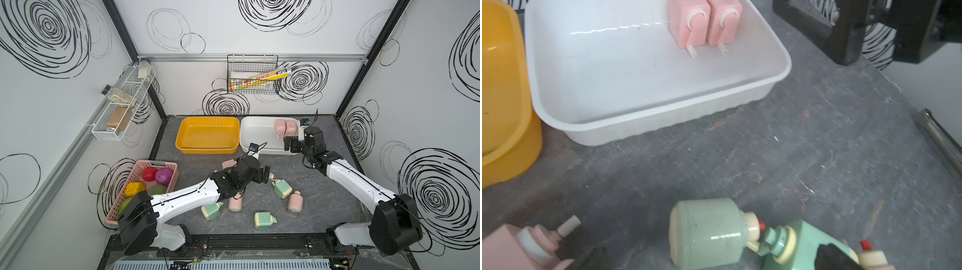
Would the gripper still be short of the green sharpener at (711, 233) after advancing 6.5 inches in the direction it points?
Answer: No.
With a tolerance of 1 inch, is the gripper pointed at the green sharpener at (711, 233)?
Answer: No.
